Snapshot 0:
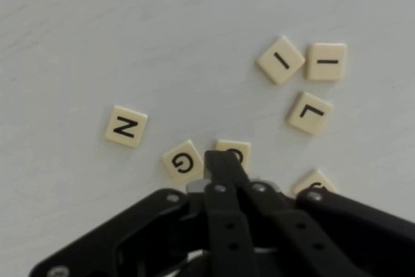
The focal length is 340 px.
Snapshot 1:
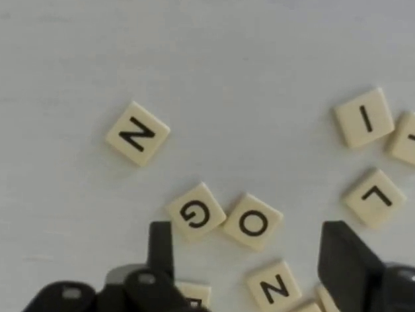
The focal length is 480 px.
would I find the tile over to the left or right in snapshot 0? right
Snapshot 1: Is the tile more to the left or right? left
